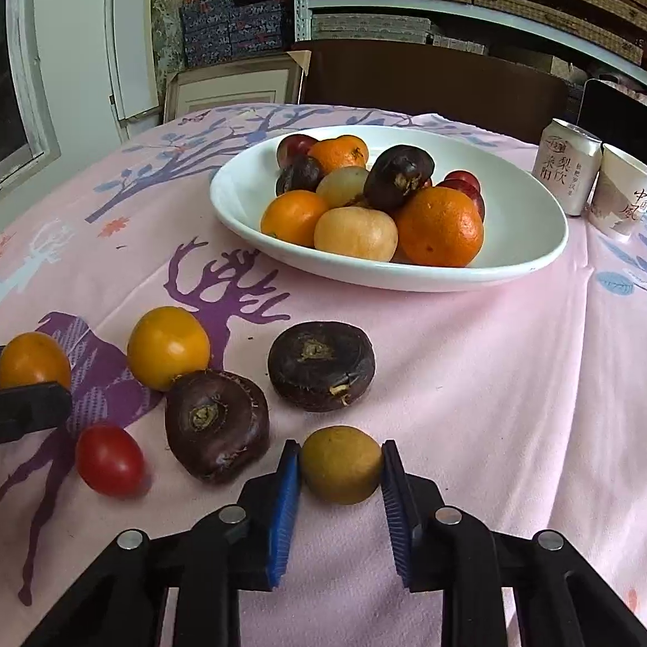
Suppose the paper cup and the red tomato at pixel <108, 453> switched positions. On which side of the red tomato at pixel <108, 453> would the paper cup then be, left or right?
left
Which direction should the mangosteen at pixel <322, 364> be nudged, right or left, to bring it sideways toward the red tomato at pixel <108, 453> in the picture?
left
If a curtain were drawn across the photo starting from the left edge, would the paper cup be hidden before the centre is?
no
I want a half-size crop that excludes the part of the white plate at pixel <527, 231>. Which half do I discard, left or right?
right
